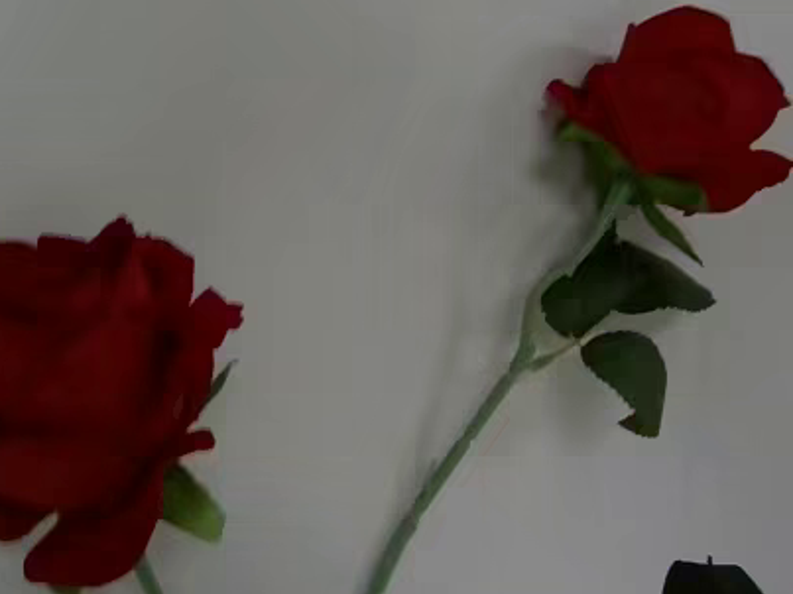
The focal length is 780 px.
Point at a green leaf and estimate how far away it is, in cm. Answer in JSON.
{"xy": [634, 368], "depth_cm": 29.4}
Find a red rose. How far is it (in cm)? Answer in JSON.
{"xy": [79, 382], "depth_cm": 16.9}
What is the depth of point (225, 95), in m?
0.26
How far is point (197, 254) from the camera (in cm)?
25.2
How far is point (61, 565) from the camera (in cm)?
17.7
